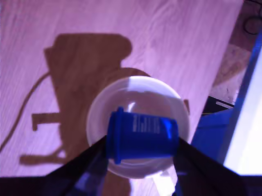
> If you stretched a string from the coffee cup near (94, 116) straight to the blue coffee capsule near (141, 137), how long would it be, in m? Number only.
0.057
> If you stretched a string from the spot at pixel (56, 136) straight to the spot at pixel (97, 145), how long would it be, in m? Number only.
0.123
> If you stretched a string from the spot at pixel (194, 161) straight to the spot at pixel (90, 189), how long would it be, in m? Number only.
0.054
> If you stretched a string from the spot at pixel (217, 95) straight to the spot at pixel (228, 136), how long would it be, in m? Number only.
0.847
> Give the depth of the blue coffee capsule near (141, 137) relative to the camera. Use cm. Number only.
10.1
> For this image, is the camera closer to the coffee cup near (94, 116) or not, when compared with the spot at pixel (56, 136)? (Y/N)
Y
